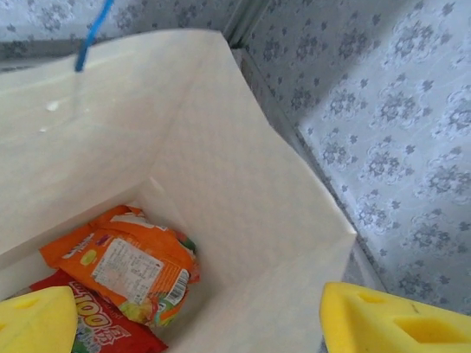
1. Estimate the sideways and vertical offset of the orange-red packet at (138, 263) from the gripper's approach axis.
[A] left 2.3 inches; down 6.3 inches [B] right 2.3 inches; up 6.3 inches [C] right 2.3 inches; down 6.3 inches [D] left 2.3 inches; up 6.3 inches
A
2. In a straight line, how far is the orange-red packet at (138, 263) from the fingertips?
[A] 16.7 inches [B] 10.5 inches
B
